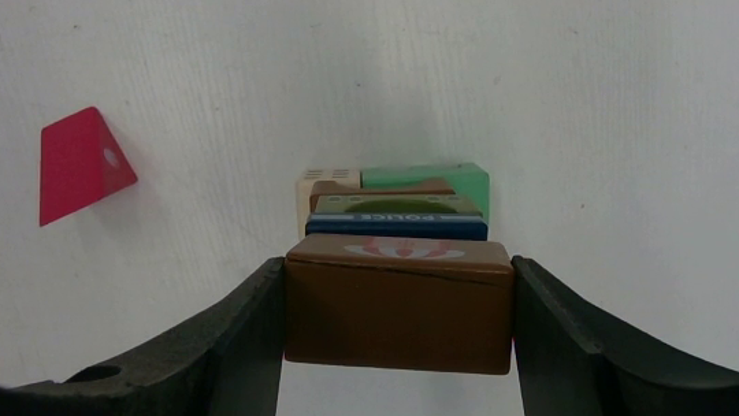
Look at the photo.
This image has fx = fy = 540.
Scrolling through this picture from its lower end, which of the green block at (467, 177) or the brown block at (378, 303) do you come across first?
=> the brown block
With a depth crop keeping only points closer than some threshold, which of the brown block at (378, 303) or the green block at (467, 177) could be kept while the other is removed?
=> the brown block
